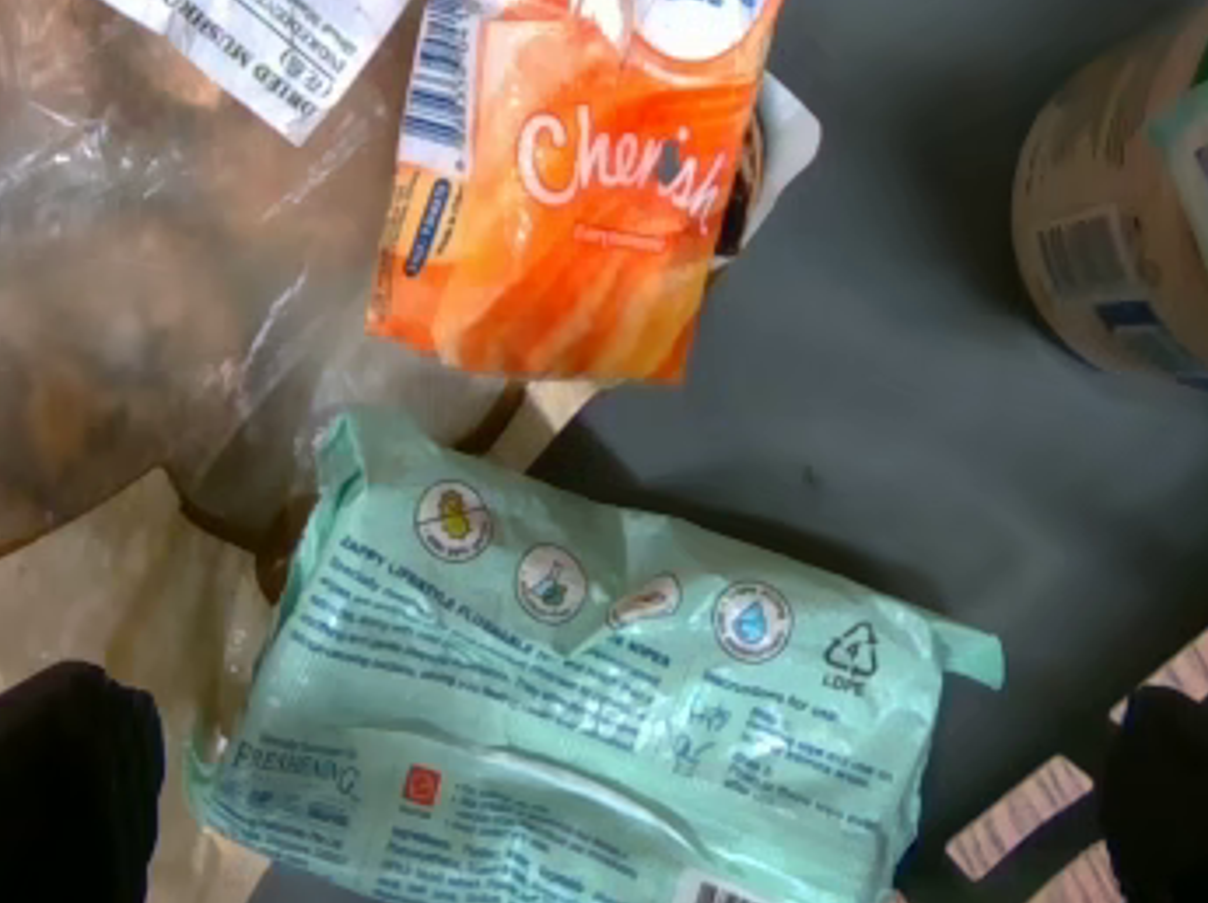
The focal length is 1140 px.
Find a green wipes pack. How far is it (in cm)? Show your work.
Position in the image: (586, 698)
Edge pixels: (280, 620), (906, 846)
Size in the image = sqrt((906 - 280)^2 + (846 - 620)^2) = 666 px
Physical size: about 10.6 cm
Depth = focal length * physical size / size in the image = 1140 * 10.6 / 666 = 18.1 cm
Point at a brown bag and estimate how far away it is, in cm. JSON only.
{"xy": [22, 365], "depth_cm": 17.8}
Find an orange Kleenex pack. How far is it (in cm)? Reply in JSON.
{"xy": [586, 141], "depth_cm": 16.0}
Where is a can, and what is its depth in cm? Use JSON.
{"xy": [1108, 225], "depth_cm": 17.4}
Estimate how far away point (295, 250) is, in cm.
17.5
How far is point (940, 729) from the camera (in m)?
0.21
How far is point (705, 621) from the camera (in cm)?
18.1
